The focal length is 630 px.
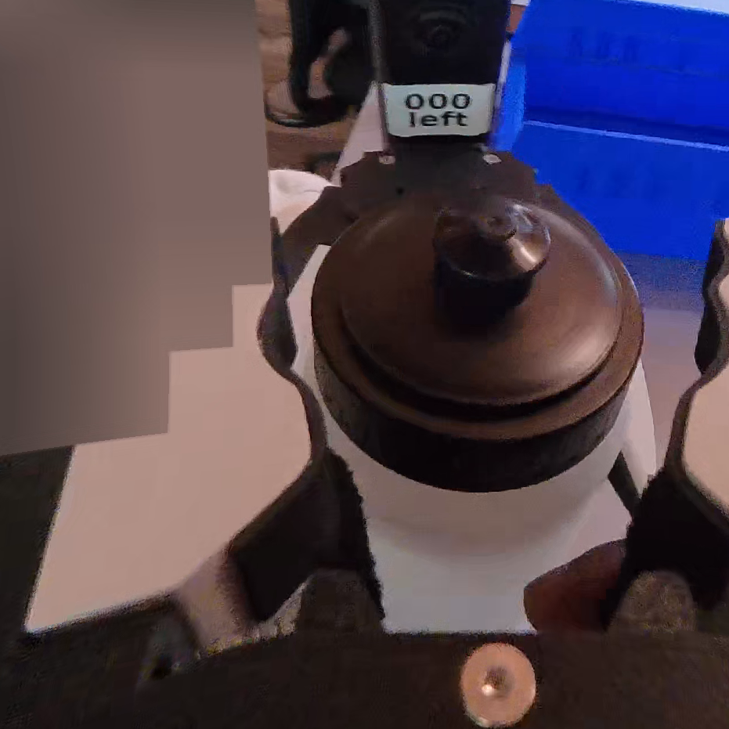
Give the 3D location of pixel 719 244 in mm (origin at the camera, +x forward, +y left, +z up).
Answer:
(100, -64, 21)

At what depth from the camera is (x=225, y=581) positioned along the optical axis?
0.243ft

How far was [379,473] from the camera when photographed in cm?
12.7

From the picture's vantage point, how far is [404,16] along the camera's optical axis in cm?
17.8

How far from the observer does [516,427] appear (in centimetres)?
11.2

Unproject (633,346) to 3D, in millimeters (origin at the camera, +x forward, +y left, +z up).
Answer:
(120, -55, 4)

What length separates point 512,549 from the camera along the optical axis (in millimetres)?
142

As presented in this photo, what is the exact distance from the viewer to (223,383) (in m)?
0.090

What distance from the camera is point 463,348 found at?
114mm

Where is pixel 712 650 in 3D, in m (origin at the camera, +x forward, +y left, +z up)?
(0.053, -0.029, -0.023)

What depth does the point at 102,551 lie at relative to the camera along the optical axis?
7.4 centimetres

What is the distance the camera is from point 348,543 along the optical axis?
135 millimetres
